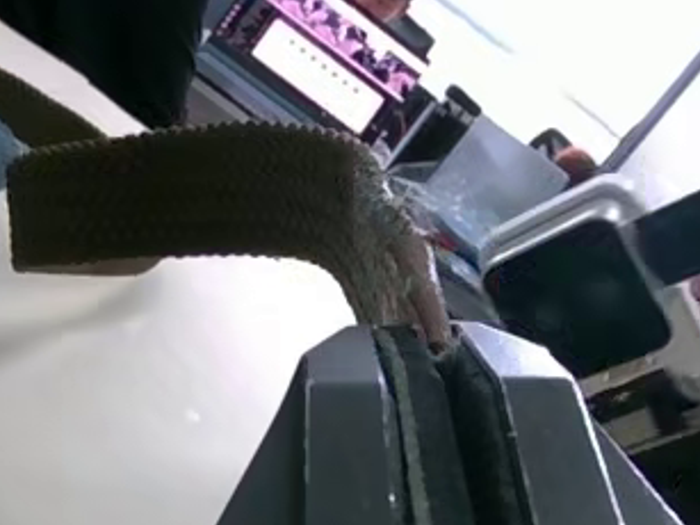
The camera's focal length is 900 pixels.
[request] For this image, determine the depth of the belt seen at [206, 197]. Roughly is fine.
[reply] Approx. 127 millimetres.
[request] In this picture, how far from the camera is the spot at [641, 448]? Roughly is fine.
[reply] Approx. 244 millimetres.
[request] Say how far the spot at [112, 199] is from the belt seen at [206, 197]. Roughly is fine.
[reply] Approx. 14 millimetres.
